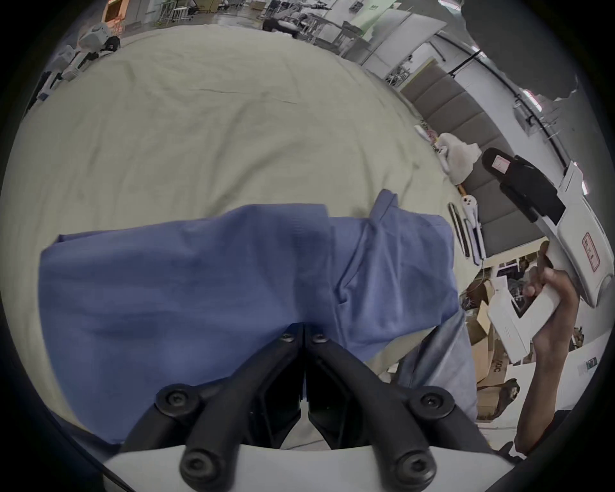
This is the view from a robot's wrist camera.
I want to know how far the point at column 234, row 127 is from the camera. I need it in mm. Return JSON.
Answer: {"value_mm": 150}
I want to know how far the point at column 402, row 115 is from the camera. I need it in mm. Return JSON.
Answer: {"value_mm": 498}
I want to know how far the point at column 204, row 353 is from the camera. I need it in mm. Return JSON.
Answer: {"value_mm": 91}
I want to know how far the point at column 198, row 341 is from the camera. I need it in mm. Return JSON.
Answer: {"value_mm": 92}
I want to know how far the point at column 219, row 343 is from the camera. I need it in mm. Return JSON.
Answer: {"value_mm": 96}
